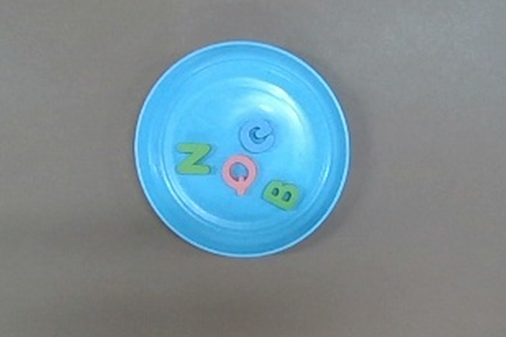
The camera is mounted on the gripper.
Measured across, the blue plate located at 241,143 comes to 198 millimeters.
The blue plate located at 241,143 sits 602 millimeters from the camera.
